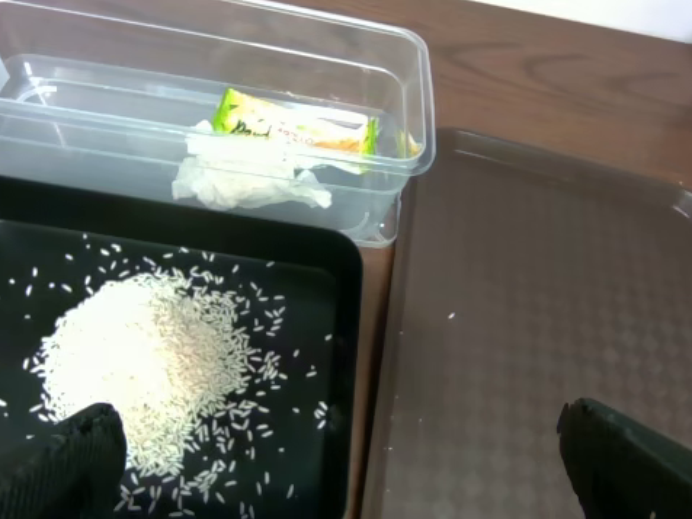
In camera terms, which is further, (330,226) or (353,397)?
(330,226)

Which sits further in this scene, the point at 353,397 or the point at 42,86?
the point at 42,86

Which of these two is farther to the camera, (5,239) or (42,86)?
(42,86)

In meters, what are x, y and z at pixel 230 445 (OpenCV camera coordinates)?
(-0.069, 0.111, 0.280)

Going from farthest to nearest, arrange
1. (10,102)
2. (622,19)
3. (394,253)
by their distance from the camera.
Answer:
(622,19) → (394,253) → (10,102)

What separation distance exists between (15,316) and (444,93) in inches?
15.86

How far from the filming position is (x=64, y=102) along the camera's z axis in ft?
1.235

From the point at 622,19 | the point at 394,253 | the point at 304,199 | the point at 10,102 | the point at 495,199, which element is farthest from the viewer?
the point at 622,19

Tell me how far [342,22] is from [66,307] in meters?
0.268

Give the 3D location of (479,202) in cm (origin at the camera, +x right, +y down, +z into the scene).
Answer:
(11.3, -4.8, 40.4)

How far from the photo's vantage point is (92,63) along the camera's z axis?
1.211 ft

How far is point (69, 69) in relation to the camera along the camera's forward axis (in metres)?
0.372

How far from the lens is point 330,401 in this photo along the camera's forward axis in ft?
0.997

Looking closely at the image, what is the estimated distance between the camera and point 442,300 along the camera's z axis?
35.4cm

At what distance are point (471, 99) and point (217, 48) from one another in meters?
0.249

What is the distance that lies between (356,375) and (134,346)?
0.474 feet

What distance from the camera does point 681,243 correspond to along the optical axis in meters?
0.424

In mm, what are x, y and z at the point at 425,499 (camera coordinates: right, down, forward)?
(48, 146, 287)

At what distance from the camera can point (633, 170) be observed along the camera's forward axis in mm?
462

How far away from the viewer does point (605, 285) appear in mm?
387

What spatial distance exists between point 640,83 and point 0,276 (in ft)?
2.097

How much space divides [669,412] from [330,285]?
26.3cm

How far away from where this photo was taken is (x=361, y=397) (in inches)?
12.24
